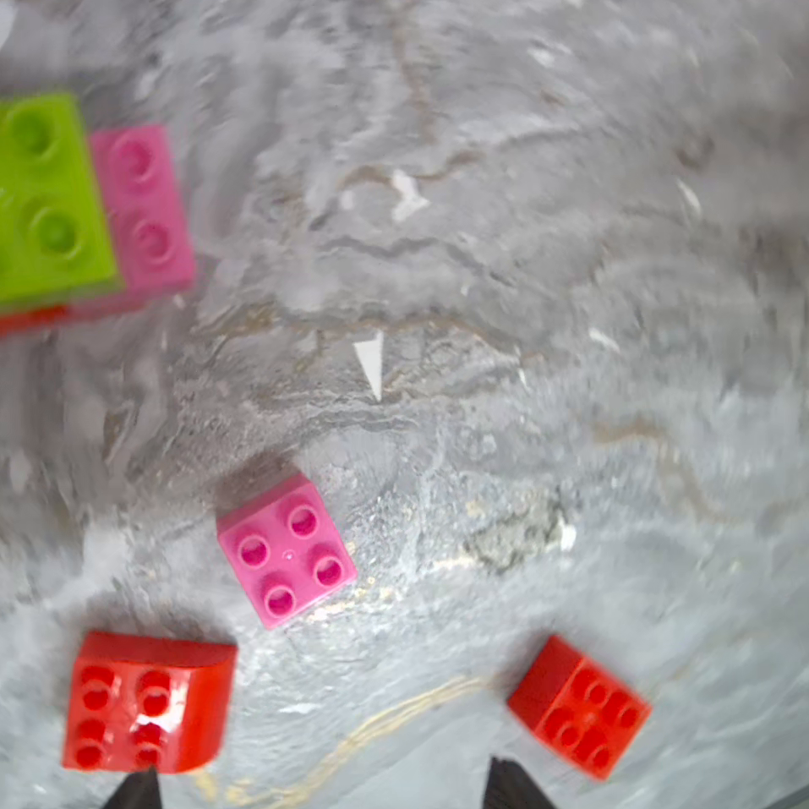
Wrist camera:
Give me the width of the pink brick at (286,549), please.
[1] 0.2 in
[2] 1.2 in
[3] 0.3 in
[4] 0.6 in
2
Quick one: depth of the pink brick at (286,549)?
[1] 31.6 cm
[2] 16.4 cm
2
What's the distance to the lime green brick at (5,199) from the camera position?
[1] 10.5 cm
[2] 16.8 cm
1
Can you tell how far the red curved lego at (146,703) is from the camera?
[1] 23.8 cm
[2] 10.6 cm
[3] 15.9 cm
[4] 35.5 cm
3
